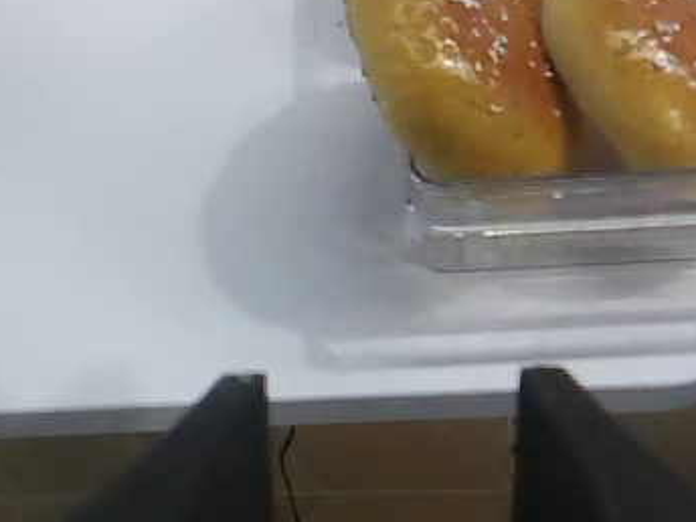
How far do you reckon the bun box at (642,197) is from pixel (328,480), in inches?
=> 36.4in.
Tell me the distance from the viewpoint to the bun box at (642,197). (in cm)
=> 25.3cm.
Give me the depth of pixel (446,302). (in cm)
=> 29.8cm.
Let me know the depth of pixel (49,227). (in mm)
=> 318mm.
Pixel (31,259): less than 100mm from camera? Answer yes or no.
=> No.
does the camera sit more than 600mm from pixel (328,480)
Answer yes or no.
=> Yes.
